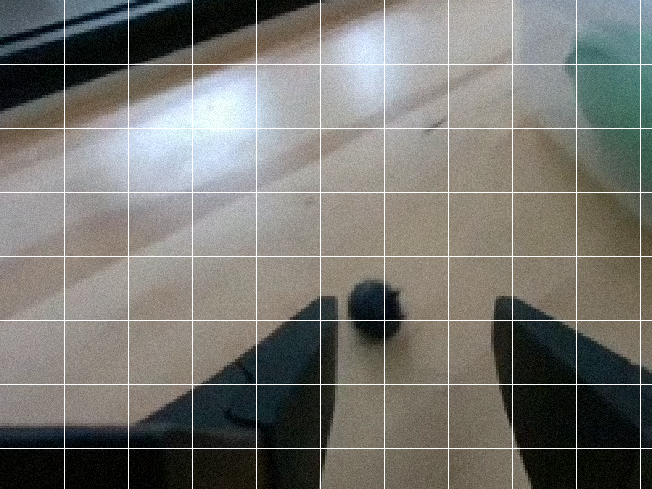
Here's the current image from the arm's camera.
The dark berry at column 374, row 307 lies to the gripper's left.
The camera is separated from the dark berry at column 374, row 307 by 13.9 centimeters.
